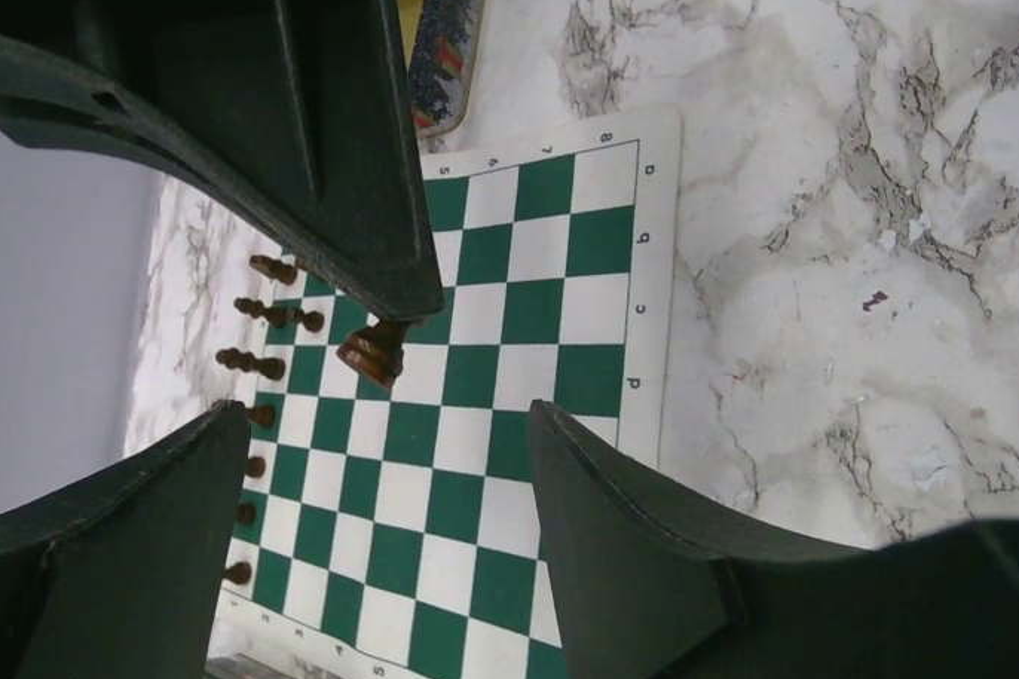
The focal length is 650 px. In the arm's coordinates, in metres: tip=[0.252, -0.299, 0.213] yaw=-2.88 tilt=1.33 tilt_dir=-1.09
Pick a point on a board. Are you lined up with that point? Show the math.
Board: at (395, 592)
Going straight down, the gripper lands at: (688, 495)
Error right in the image ≈ -0.174 m
Error up in the image ≈ -0.039 m
Image right, in the arm's axes = (cos(yaw), sin(yaw)) = (cos(-2.88), sin(-2.88)) = (-0.966, -0.259)
Image up, in the arm's axes = (-sin(yaw), cos(yaw)) = (0.259, -0.966)
Move = error right × image right + error up × image up = -0.174 × (-0.966, -0.259) + (-0.039) × (0.259, -0.966) = (0.158, 0.083) m
New position = tip + move = (0.252, -0.299) + (0.158, 0.083) = (0.410, -0.216) m
Distance to move = √(0.158² + 0.083²) = 0.178 m
Lined up (within 0.02 m)? 0.178 ≥ 0.02, so no
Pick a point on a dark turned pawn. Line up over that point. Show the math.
Dark turned pawn: at (265, 265)
Going straight down, the gripper lands at: (688, 495)
Error right in the image ≈ -0.268 m
Error up in the image ≈ 0.191 m
Image right, in the arm's axes = (cos(yaw), sin(yaw)) = (cos(-2.88), sin(-2.88)) = (-0.966, -0.259)
Image up, in the arm's axes = (-sin(yaw), cos(yaw)) = (0.259, -0.966)
Move = error right × image right + error up × image up = -0.268 × (-0.966, -0.259) + 0.191 × (0.259, -0.966) = (0.308, -0.115) m
New position = tip + move = (0.252, -0.299) + (0.308, -0.115) = (0.560, -0.414) m
Distance to move = √(0.308² + (-0.115)²) = 0.329 m
Already lined up (within 0.02 m)? 0.329 ≥ 0.02, so no
